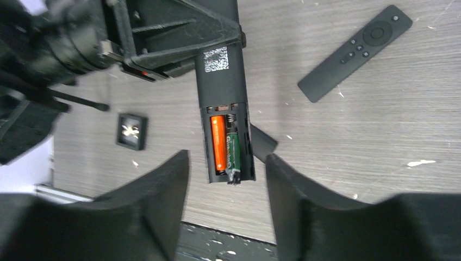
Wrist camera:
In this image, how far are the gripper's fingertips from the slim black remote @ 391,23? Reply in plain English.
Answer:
Something like 11.4 inches.
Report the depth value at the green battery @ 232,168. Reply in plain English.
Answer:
About 6.9 inches.
